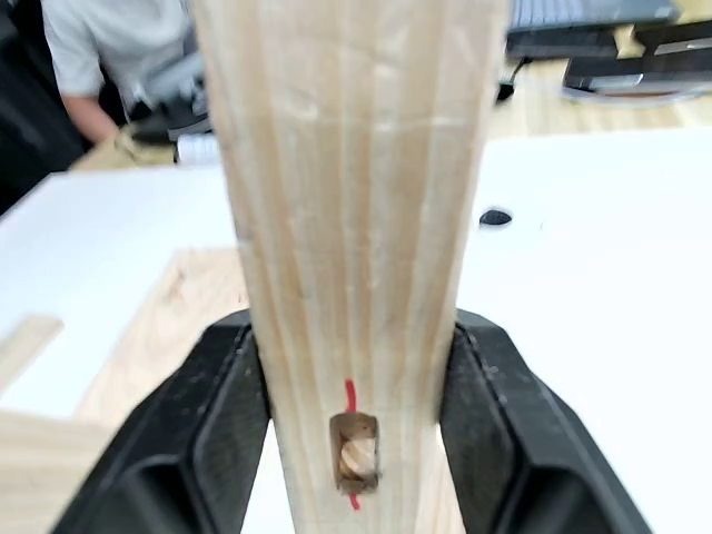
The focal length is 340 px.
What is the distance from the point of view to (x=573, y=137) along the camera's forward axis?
0.340 m

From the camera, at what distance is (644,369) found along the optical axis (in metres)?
0.198

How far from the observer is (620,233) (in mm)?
259

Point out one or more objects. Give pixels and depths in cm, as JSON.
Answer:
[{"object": "leg", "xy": [344, 200], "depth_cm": 5.8}]

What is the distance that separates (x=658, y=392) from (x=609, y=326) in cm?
4.5

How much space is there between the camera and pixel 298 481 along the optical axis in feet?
0.289

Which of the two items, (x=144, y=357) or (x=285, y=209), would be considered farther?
(x=144, y=357)

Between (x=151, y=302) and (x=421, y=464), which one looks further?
(x=151, y=302)

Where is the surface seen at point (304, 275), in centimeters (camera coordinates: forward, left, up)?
(6.3, 0.9, 0.2)

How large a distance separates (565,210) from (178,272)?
0.370 m

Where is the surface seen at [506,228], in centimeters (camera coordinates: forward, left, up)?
(28.7, -12.9, 4.9)

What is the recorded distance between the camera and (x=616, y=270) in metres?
0.240

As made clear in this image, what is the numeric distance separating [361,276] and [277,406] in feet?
0.125

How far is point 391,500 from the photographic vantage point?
90 mm

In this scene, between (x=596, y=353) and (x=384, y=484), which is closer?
(x=384, y=484)

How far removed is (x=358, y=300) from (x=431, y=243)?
0.056 ft

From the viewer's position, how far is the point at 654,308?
0.218 m

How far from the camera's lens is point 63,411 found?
27.2 centimetres
